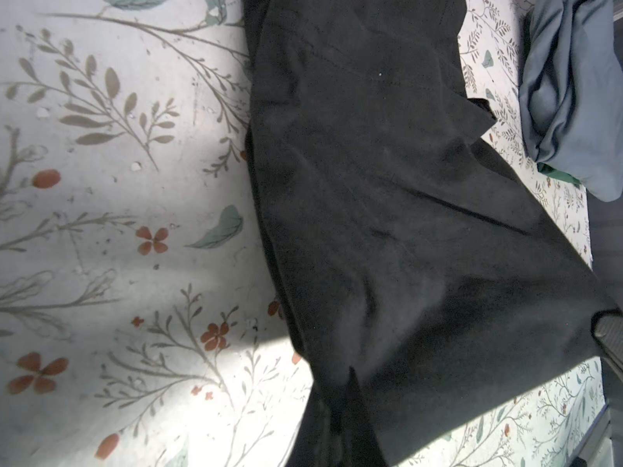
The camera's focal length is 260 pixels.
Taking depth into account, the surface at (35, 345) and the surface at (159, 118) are 9 centimetres apart.
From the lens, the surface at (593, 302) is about 15 centimetres away.
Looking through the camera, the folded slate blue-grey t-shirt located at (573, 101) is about 29 centimetres away.
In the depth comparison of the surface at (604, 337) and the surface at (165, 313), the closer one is the surface at (165, 313).
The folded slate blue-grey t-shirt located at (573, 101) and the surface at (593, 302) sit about 28 centimetres from each other.
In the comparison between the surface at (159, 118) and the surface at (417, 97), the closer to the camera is the surface at (159, 118).
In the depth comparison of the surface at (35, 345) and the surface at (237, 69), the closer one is the surface at (35, 345).
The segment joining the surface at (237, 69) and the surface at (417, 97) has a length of 12 centimetres.
